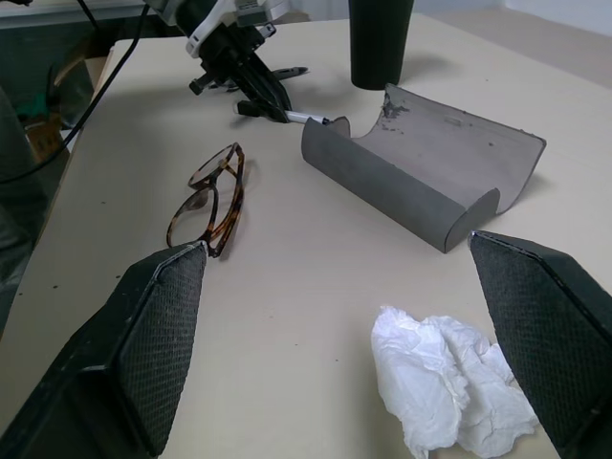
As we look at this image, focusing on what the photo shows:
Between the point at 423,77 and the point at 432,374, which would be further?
the point at 423,77

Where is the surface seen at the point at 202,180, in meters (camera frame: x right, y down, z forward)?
(-0.080, -0.036, 0.299)

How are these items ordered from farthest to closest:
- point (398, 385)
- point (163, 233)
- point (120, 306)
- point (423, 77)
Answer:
point (423, 77) → point (163, 233) → point (398, 385) → point (120, 306)

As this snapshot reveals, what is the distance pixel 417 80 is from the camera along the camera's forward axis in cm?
47.8

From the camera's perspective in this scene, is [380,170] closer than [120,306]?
No

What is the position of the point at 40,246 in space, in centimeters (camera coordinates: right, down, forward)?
(-18.5, 1.4, 26.3)

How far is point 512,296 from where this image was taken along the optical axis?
3.22 inches

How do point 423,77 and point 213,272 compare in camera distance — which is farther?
point 423,77

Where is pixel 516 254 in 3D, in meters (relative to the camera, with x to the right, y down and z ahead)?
(0.046, 0.006, 0.081)

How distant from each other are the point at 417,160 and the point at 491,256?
9.90 inches

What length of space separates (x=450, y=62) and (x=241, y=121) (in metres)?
0.319

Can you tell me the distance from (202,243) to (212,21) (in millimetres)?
321

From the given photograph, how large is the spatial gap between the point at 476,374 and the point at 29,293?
255mm

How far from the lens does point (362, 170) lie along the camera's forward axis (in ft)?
0.924

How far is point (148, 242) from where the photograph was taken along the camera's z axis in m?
0.261

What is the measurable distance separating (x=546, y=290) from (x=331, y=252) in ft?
0.590

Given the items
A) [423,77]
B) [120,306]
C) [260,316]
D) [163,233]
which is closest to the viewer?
[120,306]

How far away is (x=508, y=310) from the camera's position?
83 mm

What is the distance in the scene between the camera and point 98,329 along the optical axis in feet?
0.198

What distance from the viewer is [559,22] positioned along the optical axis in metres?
0.675

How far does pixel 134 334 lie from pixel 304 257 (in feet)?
0.615

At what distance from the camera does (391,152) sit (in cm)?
33.9

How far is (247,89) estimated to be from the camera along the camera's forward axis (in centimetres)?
39.0
